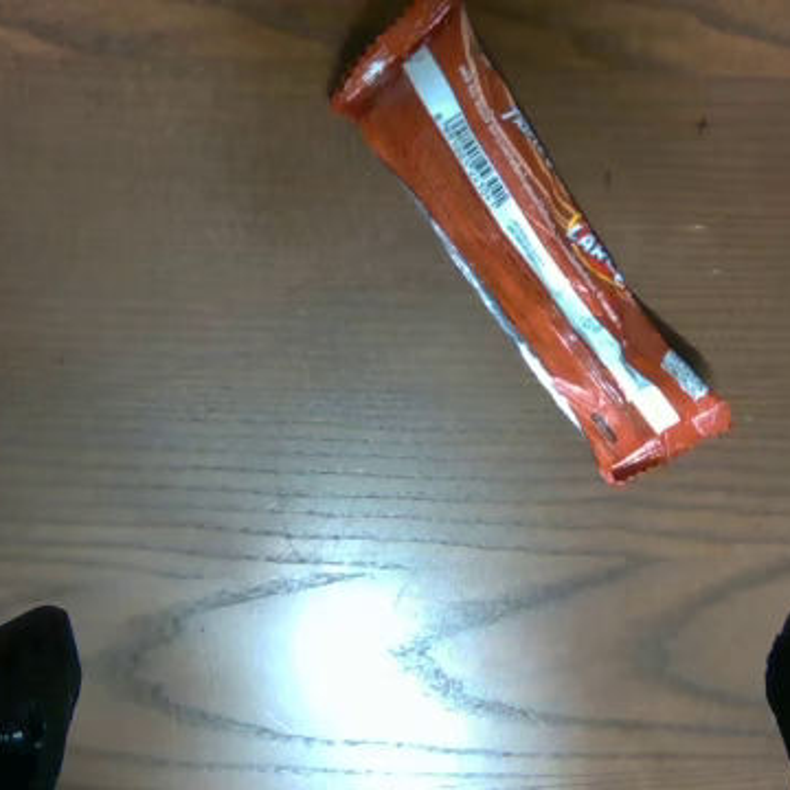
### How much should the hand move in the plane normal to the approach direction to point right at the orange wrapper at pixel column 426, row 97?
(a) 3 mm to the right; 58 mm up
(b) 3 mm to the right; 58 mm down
a

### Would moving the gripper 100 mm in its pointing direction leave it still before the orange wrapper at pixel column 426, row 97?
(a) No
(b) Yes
b

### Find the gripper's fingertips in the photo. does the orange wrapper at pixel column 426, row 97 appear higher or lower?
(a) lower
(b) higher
b

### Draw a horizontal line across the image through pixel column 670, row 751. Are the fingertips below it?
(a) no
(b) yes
a

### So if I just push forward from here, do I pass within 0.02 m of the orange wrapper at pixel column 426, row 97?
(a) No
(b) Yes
a

